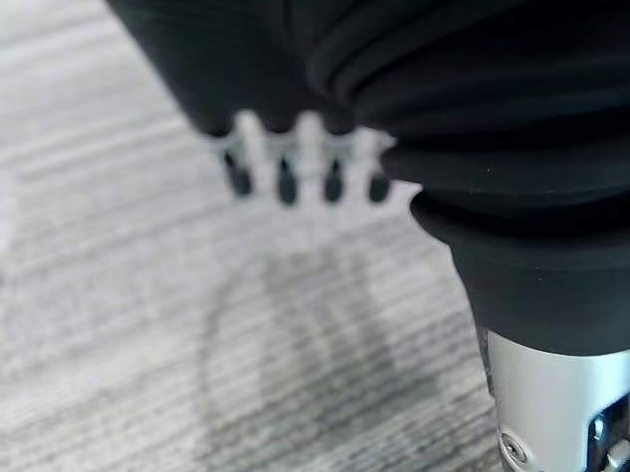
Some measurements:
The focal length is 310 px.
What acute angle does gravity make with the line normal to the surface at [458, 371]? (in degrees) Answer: 0
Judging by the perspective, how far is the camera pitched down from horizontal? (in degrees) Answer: 58
